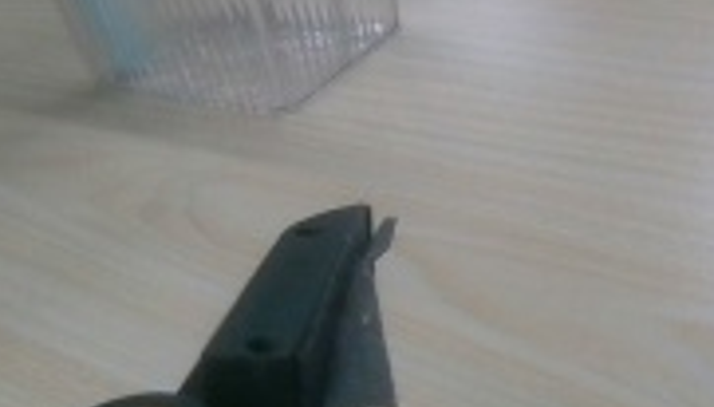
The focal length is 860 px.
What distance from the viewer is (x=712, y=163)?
0.23 meters

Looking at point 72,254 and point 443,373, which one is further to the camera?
point 72,254

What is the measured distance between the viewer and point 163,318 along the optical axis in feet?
0.74

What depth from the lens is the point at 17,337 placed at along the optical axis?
23.1 centimetres

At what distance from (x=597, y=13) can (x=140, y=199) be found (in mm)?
184

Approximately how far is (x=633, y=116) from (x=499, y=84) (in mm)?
53

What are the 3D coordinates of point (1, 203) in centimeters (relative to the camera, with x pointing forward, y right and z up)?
(29.1, -11.0, 0.0)

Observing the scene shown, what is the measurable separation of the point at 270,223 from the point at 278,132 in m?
0.05

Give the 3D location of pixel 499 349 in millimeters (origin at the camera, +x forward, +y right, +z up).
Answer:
(192, 33, -33)

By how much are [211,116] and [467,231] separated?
123 mm

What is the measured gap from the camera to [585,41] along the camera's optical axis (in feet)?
1.02

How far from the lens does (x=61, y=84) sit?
1.196 feet

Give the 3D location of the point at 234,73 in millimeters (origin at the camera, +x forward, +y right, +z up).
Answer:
(307, -41, 45)

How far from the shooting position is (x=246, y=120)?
308 mm

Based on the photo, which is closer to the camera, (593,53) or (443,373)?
(443,373)

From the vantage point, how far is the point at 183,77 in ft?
1.06

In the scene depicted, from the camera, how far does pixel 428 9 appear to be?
0.36 meters

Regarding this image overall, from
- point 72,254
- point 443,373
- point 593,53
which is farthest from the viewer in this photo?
point 593,53

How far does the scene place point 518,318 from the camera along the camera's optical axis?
198 millimetres

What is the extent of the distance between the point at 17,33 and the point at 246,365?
0.40 metres

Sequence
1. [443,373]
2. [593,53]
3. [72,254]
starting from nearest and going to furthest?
[443,373], [72,254], [593,53]
